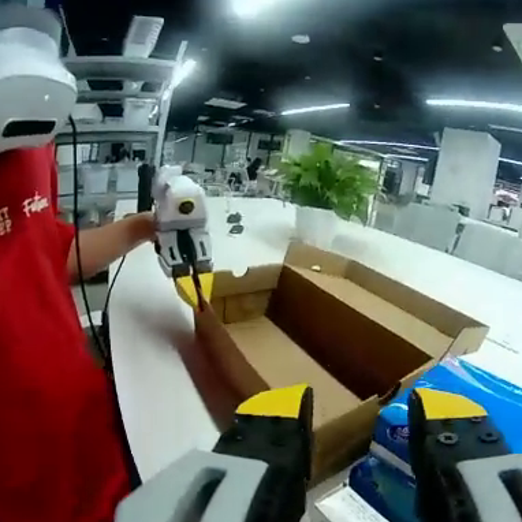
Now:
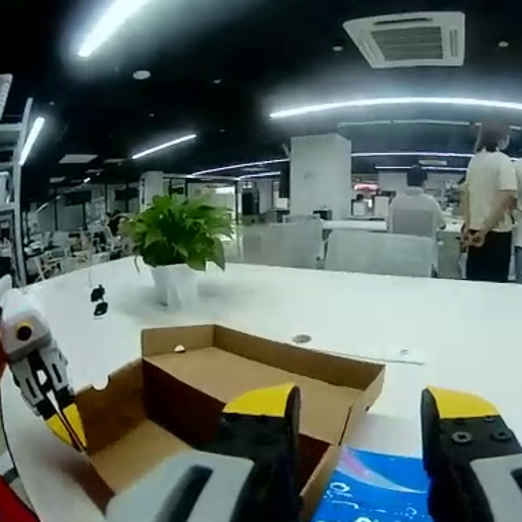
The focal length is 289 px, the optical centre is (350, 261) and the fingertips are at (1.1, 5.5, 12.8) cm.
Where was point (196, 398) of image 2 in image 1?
[329, 306]
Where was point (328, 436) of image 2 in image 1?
[433, 352]
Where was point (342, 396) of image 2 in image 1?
[446, 341]
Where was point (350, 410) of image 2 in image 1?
[451, 345]
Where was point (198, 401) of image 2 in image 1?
[328, 305]
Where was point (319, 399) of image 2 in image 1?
[427, 335]
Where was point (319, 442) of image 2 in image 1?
[423, 354]
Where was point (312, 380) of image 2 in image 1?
[424, 323]
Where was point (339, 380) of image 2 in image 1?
[446, 329]
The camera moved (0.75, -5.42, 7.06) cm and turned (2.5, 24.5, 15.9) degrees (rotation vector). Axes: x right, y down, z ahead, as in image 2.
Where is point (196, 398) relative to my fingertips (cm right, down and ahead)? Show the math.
In image 1: (329, 306)
Lens distortion: too large to triangulate
Depth: about 26.0 cm
Right of the camera: about -17.1 cm
Down from the camera: about 15.2 cm
From the fingertips = (right, down, depth) - fingertips = (-17.1, 15.2, 26.0) - (1.1, 5.5, 12.8) = (-18.2, 9.7, 13.2) cm
Would the fingertips close on that exact spot? no
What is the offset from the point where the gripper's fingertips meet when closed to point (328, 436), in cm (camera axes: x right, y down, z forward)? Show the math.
In image 1: (433, 352)
Lens distortion: too large to triangulate
Depth: about 21.5 cm
Right of the camera: about -1.9 cm
Down from the camera: about 15.1 cm
From the fingertips = (right, down, depth) - fingertips = (-1.9, 15.1, 21.5) - (1.1, 5.5, 12.8) = (-3.0, 9.6, 8.7) cm
Would the fingertips close on that exact spot? no
